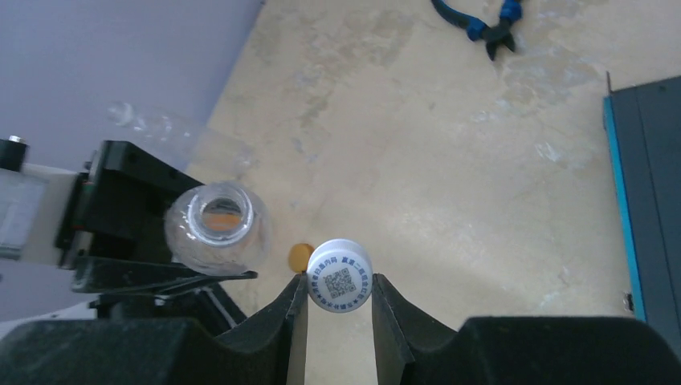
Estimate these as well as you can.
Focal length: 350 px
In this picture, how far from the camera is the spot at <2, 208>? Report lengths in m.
The depth is 0.160 m.

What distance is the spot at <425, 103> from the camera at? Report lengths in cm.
Close to 41.8 cm.

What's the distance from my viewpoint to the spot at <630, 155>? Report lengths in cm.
Depth: 25.1 cm.

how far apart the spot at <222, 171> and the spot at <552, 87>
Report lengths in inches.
Around 18.9 in, point to point.

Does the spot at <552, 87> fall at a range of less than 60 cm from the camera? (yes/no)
yes

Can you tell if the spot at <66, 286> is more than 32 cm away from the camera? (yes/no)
yes

